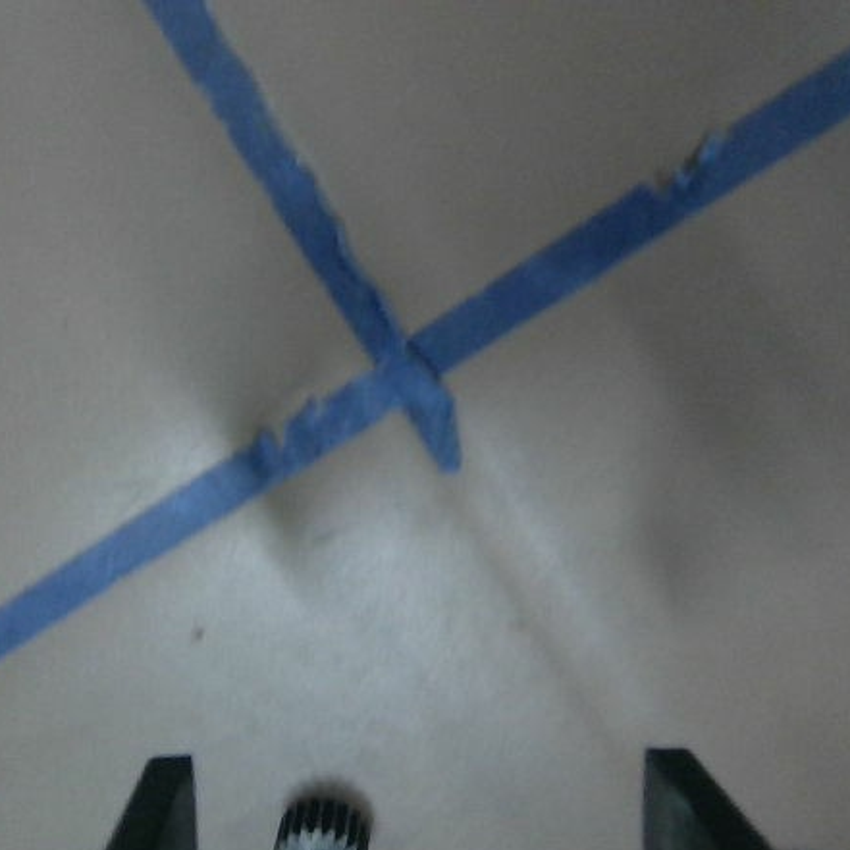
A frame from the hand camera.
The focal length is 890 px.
Q1. How much does the wrist need to advance for the fingertips to be even with the gear near <320, 845>? Answer in centimetres. Format: JSON
A1. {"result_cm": 4.0}

Q2. Horizontal alignment with the gear near <320, 845> requires moving which way, left or right? Format: JSON
A2. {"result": "left"}

Q3. What's the image-vertical offset of the gear near <320, 845> from the gripper's line in the wrist camera? Answer in centimetres. Format: JSON Use signs: + is up.
A3. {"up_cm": -3.2}

